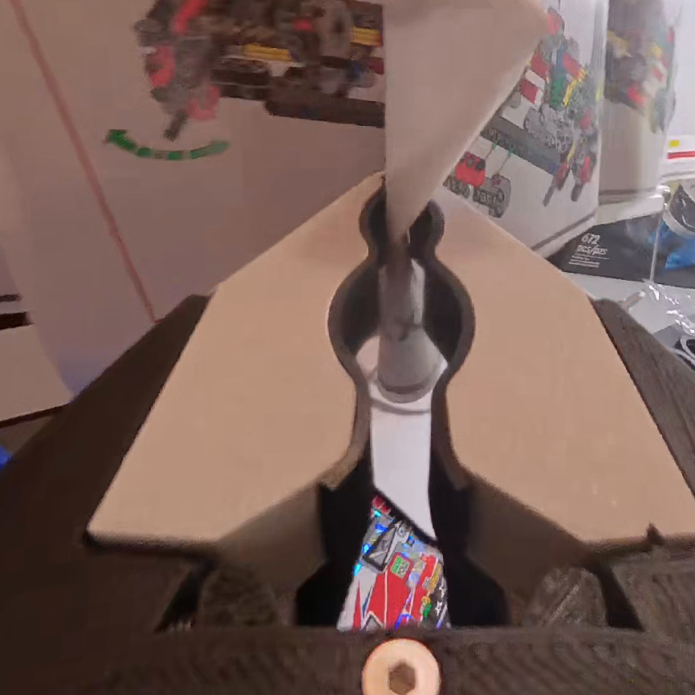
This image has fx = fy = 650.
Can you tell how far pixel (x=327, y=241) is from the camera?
That's 4.3 inches.
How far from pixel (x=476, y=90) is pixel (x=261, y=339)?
2.1 inches
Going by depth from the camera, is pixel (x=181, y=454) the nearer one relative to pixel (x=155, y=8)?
yes
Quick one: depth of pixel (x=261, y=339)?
3.6 inches, roughly.
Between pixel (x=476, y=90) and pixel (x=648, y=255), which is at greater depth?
I think pixel (x=648, y=255).
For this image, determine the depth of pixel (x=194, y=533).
The camera is 2.8 inches from pixel (x=194, y=533).
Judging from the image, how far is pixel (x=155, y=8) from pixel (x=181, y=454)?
Close to 6.1 inches.
